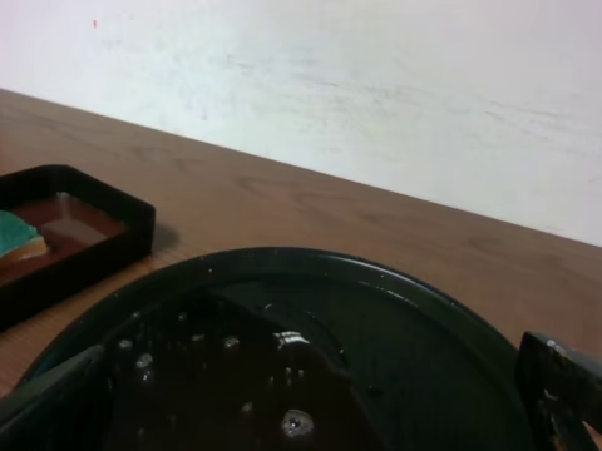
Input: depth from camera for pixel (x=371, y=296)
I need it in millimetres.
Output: 392 millimeters
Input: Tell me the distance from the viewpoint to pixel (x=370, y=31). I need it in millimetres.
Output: 543 millimeters
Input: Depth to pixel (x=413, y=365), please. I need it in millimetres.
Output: 323 millimeters
